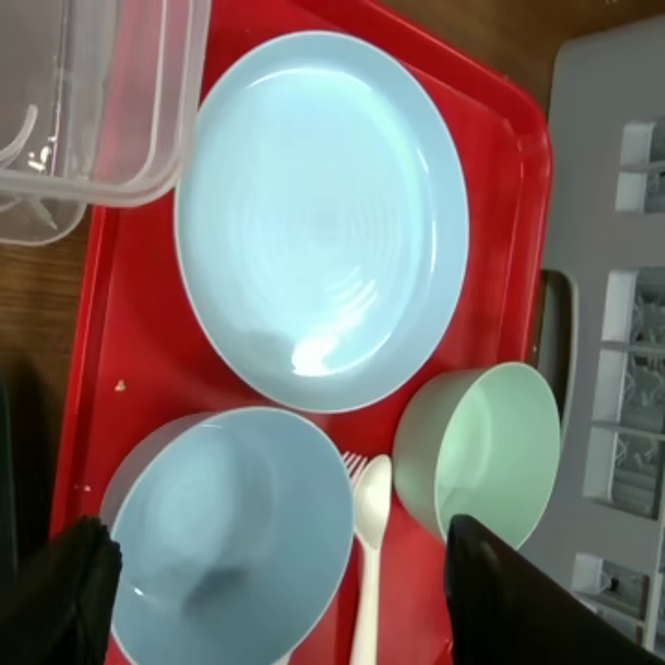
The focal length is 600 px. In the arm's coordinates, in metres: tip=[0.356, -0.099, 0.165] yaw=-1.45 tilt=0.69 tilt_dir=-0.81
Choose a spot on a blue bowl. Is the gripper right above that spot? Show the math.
Blue bowl: pixel (229, 514)
Going straight down, the gripper lands at: (37, 391)
Error right in the picture ≈ 0.086 m
Error up in the picture ≈ -0.068 m
Picture right, in the arm's axes = (cos(yaw), sin(yaw)) = (cos(-1.45), sin(-1.45)) = (0.121, -0.993)
Picture up, in the arm's axes = (-sin(yaw), cos(yaw)) = (0.993, 0.121)
Move = error right * picture right + error up * picture up = 0.086 * (0.121, -0.993) + (-0.068) * (0.993, 0.121) = (-0.057, -0.094) m
New position = tip + move = (0.356, -0.099) + (-0.057, -0.094) = (0.299, -0.193) m
Length of the move = sqrt((-0.057)^2 + (-0.094)^2) = 0.110 m
Lined up (within 0.02 m)? 0.110 >= 0.02, so no
